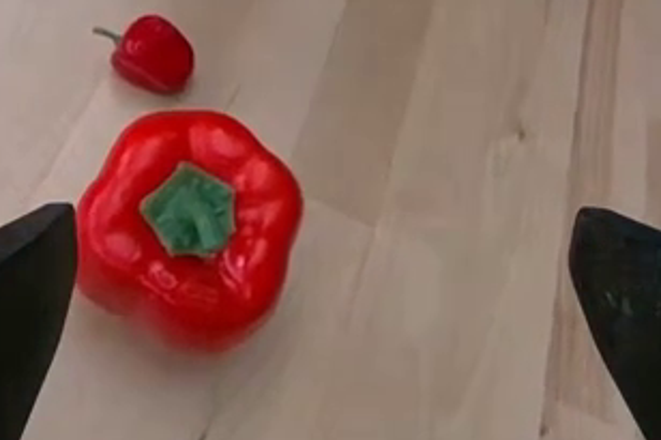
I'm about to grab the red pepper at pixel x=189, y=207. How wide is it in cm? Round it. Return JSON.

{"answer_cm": 7}

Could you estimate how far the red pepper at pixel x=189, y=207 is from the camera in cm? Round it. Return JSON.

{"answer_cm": 21}

